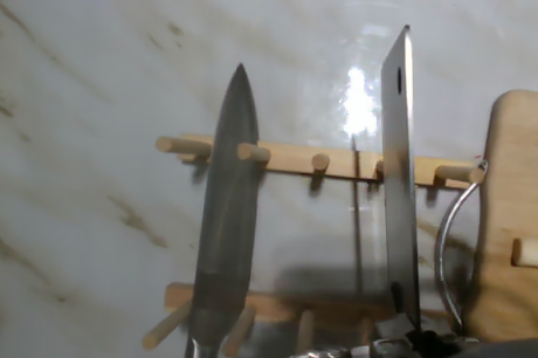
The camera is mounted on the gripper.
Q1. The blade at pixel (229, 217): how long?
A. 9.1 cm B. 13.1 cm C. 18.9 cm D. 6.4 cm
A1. C

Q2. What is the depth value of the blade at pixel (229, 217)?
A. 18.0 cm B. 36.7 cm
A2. B

